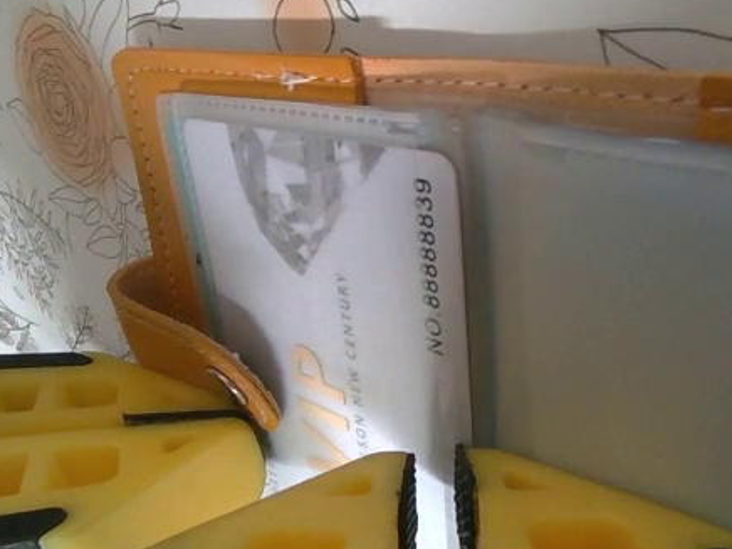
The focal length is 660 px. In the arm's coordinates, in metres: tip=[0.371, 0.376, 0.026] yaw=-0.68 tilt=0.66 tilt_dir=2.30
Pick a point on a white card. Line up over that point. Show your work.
White card: pixel (358, 281)
Where the gripper would land: (451, 466)
Gap right in the picture ≈ -0.014 m
Gap up in the picture ≈ 0.026 m
Picture right, in the arm's axes = (cos(yaw), sin(yaw)) = (cos(-0.68), sin(-0.68)) = (0.778, -0.629)
Picture up, in the arm's axes = (-sin(yaw), cos(yaw)) = (0.629, 0.778)
Move = gap right × picture right + gap up × picture up = -0.014 × (0.778, -0.629) + 0.026 × (0.629, 0.778) = (0.005, 0.029) m
New position = tip + move = (0.371, 0.376) + (0.005, 0.029) = (0.376, 0.405) m
Length of the move = √(0.005² + 0.029²) = 0.029 m
Lined up before moving (within 0.02 m)? 0.029 ≥ 0.02, so no
